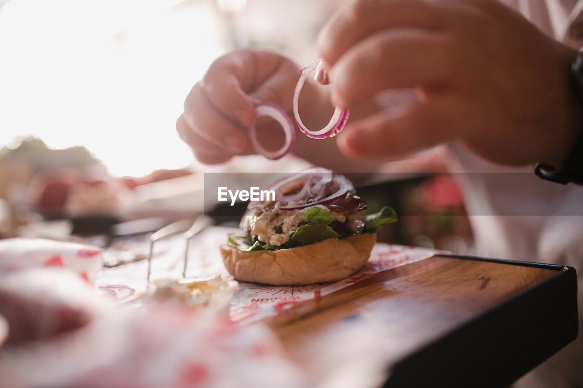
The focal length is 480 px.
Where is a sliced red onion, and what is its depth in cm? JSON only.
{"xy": [335, 116], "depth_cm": 28.5}
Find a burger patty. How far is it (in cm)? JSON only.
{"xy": [294, 219], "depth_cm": 34.0}
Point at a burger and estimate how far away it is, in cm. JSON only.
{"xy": [304, 232], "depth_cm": 33.3}
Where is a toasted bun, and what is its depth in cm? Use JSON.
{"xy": [301, 261], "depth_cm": 33.1}
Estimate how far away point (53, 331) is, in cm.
22.4
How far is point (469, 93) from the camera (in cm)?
19.7
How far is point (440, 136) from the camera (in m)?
0.196
